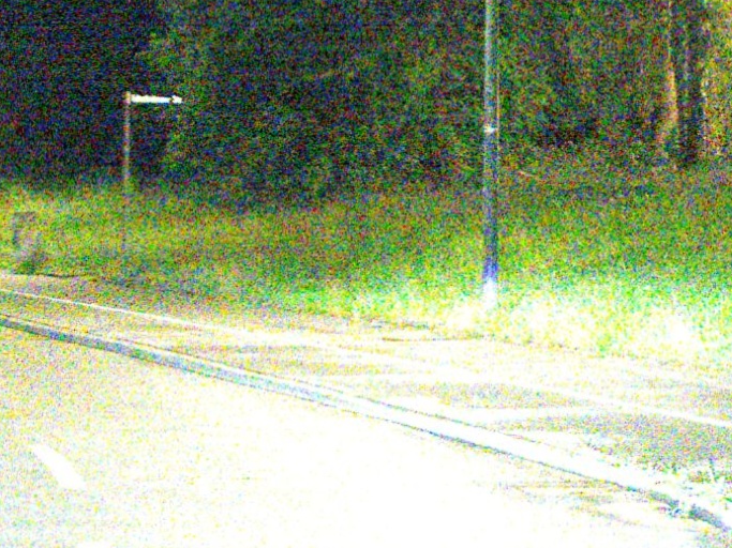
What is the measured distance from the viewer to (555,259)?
3711cm

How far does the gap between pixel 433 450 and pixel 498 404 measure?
332cm

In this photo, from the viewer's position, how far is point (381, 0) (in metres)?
66.3

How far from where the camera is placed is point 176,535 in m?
15.2

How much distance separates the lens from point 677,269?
110 ft

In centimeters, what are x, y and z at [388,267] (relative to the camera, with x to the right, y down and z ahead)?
(26, -8, 4146)

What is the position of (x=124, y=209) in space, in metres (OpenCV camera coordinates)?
(-4.41, -1.18, 67.41)

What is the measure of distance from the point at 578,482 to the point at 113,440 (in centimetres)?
318

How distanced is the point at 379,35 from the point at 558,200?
80.4 feet

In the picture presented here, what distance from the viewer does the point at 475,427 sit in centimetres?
2268

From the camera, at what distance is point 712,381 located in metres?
25.5

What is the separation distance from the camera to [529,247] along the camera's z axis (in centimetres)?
3866

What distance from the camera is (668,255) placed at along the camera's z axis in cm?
3476

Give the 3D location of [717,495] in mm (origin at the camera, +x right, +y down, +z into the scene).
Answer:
(1740, 1088, 18114)

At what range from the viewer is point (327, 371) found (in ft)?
91.9
